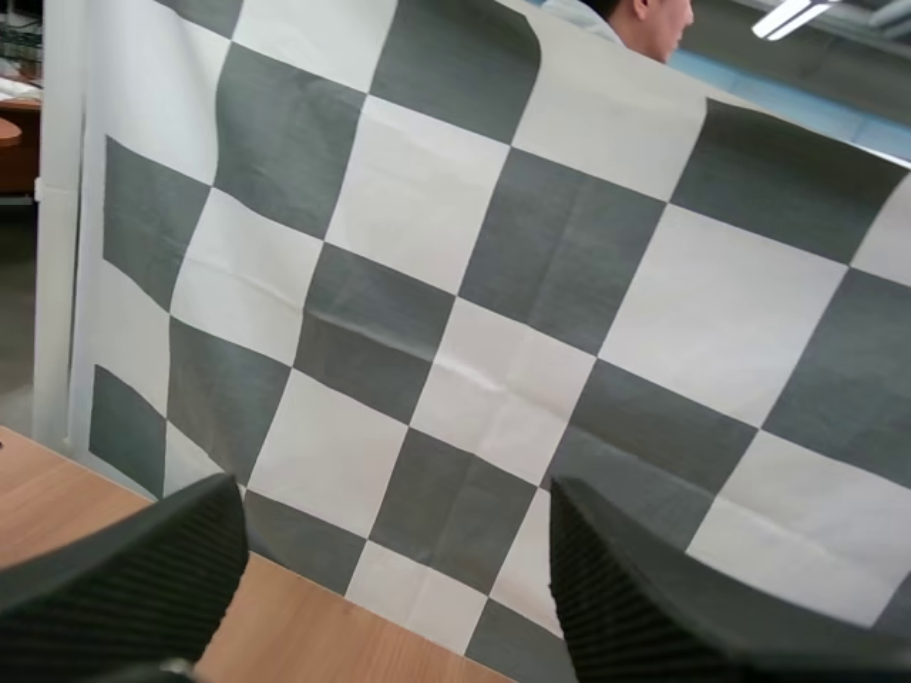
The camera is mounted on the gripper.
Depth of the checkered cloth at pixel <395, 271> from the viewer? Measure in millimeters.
I'd estimate 586mm.
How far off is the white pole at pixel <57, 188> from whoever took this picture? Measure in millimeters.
I'd estimate 666mm.
